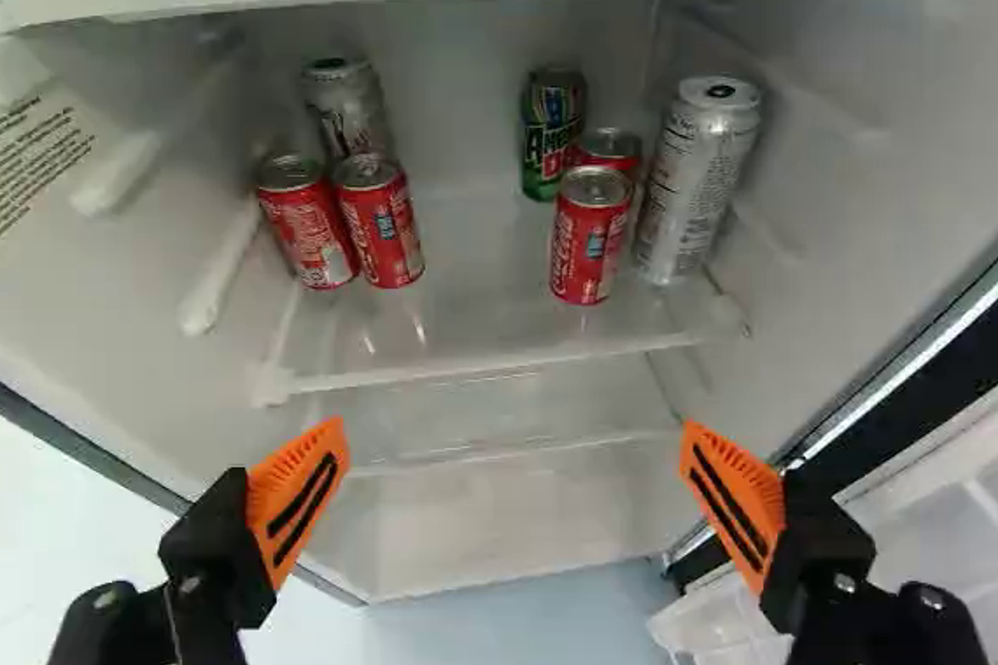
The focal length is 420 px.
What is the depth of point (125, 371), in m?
0.201
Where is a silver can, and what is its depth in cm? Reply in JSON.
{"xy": [713, 121], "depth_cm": 27.5}
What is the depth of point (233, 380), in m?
0.286
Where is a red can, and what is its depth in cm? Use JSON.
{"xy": [370, 182], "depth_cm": 31.5}
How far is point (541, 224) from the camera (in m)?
0.534
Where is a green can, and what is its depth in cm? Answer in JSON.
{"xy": [554, 97], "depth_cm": 38.7}
